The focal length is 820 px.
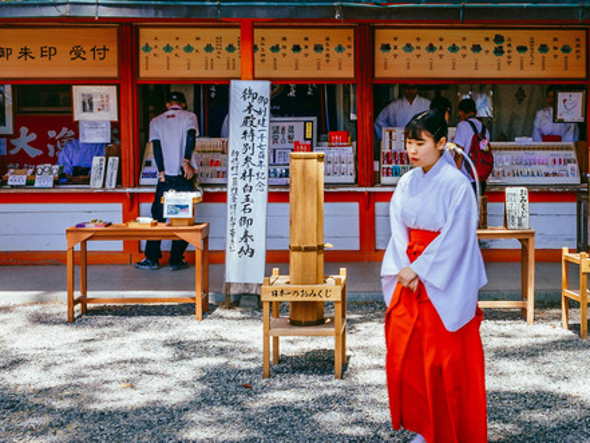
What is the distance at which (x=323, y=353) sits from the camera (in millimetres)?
7085

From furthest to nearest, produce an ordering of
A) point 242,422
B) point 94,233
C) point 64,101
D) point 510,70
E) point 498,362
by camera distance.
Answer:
point 64,101
point 510,70
point 94,233
point 498,362
point 242,422

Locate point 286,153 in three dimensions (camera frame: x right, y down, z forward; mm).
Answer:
(-92, -912, 10854)

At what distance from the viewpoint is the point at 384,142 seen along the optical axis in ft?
34.3

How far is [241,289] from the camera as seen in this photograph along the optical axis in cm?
853

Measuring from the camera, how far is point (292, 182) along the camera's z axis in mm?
6596

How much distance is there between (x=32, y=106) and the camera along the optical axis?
466 inches

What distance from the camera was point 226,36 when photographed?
33.2 feet

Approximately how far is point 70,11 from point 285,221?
3748mm

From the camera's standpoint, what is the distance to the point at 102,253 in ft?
35.1

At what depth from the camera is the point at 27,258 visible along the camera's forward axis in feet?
35.2

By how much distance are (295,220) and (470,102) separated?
392 cm

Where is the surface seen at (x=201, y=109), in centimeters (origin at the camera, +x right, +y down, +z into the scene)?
(-126, -155, 1129)

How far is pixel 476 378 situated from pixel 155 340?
3.65 m

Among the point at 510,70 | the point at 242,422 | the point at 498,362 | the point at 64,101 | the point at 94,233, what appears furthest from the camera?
the point at 64,101

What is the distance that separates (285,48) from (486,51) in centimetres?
252

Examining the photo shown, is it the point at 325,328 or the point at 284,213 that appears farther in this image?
the point at 284,213

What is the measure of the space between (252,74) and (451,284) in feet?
14.8

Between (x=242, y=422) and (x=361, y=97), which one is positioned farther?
(x=361, y=97)

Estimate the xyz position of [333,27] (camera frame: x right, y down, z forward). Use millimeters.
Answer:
(482, -2417, 10022)

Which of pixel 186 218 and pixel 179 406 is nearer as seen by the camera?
pixel 179 406

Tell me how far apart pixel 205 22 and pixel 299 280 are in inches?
187

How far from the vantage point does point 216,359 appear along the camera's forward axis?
701 cm
